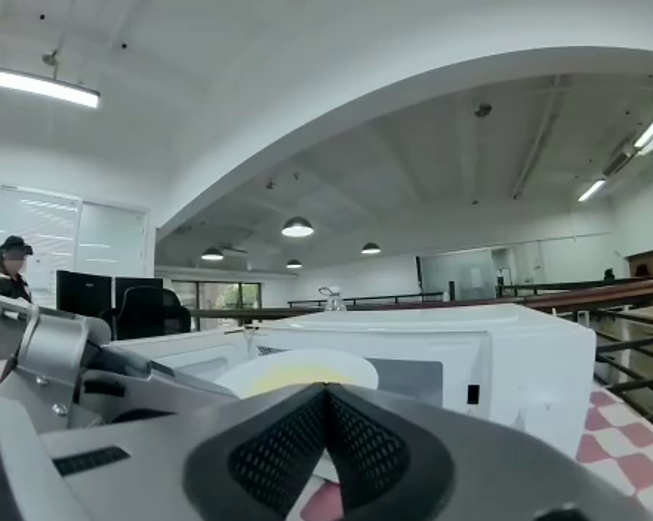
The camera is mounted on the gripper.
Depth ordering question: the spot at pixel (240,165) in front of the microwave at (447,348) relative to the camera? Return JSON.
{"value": false}

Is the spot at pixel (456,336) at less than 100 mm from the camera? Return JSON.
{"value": false}

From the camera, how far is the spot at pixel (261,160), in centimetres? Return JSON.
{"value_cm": 167.4}

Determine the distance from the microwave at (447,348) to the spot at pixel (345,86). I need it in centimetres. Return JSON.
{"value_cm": 156.0}

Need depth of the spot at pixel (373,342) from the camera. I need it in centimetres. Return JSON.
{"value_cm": 24.3}

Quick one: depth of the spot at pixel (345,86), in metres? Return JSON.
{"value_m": 1.219}

